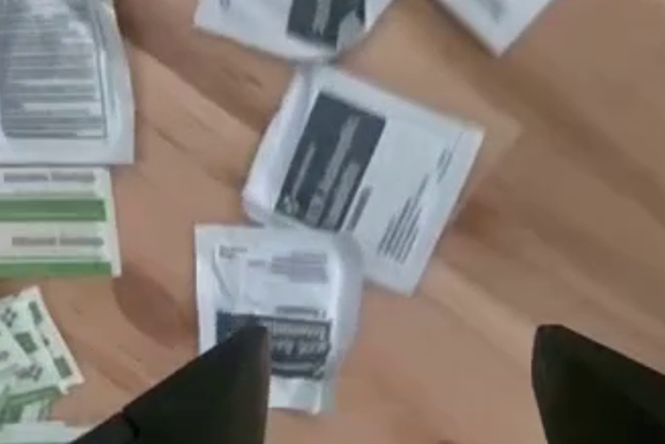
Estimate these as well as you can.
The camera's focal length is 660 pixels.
Vertical direction of the white printed packet @ (45,47) from the small white packet @ (280,276) in the frame: up
To reach the small white packet @ (280,276), the white printed packet @ (45,47) would have to move horizontally in the image, toward the right.
